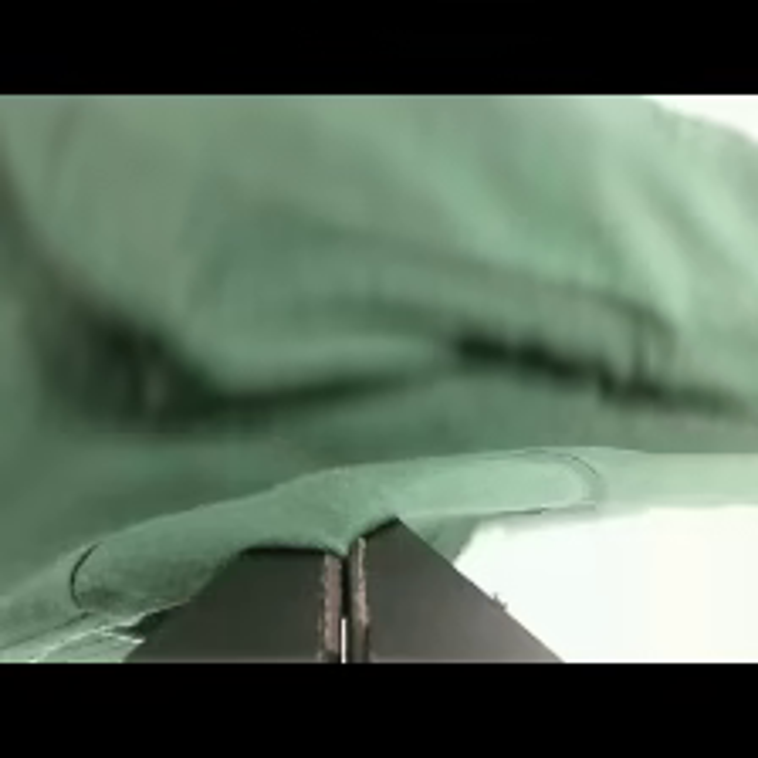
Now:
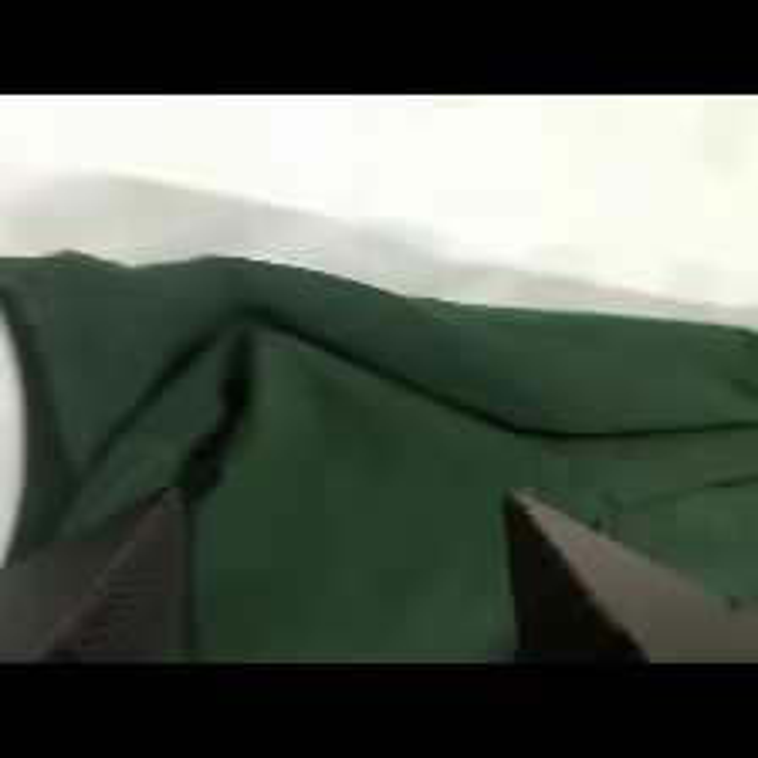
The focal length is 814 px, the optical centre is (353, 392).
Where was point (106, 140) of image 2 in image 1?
out of view
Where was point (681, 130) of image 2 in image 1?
out of view
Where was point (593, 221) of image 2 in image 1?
out of view
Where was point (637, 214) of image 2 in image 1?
out of view
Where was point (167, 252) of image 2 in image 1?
out of view
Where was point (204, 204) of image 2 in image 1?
out of view
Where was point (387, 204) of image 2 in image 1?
out of view
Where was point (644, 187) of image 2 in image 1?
out of view
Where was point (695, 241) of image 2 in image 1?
out of view
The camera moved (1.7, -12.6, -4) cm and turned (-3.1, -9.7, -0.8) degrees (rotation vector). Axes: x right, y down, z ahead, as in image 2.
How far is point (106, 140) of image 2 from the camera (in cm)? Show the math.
Match in image 1: out of view, so can't triangulate
Estimated depth ≈ 23.3 cm
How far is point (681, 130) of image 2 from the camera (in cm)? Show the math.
Match in image 1: out of view, so can't triangulate
Estimated depth ≈ 33.5 cm
